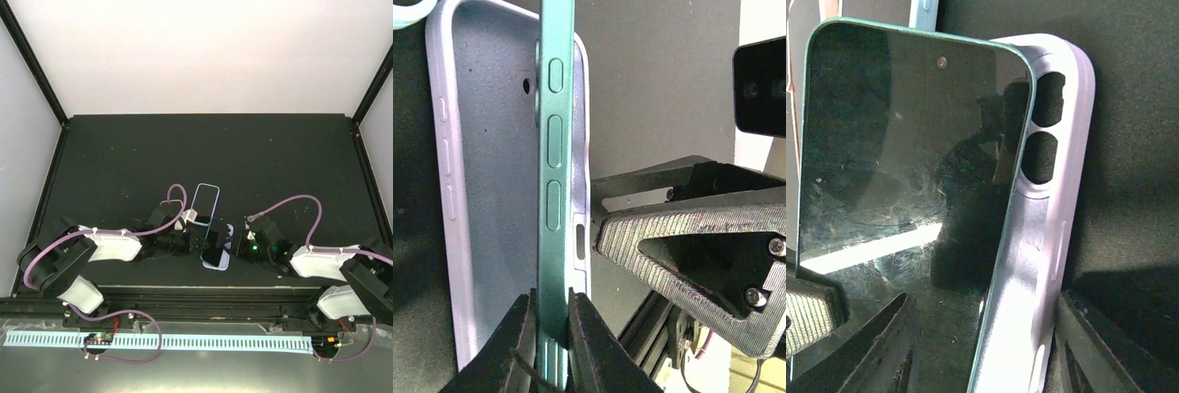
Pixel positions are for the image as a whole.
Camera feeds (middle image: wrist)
Operator: Identify whether the open lavender phone case @ (491,172) is left or right of the gripper in the image.
Robot: left
Operator: Alignment to the teal phone @ (553,187), two components please: lateral and vertical. Give it in meters. Number only. Use signs: + is right and up.
Robot: 0.000, 0.039
Operator: How far past the fingertips, in the pointing direction, is the open lavender phone case @ (491,172)? Give it in meters. Number only.
Robot: 0.041
